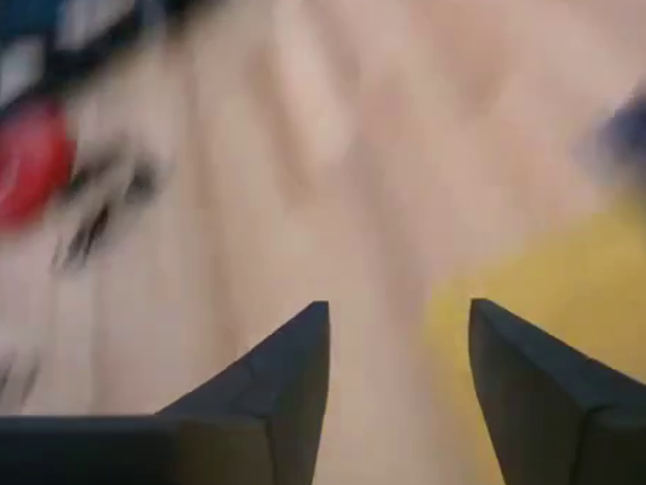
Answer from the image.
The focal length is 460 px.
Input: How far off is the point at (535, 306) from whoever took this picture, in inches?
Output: About 9.4 inches from the camera.
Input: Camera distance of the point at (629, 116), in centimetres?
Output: Depth: 25.3 centimetres.
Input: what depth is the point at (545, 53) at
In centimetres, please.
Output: The point at (545, 53) sits about 29.5 centimetres away.
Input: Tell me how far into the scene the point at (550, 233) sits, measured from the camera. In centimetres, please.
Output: I'd estimate 24.9 centimetres.
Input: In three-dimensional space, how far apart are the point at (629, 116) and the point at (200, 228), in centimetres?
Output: ~31.3 centimetres
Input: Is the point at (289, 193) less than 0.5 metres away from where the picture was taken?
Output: Yes.
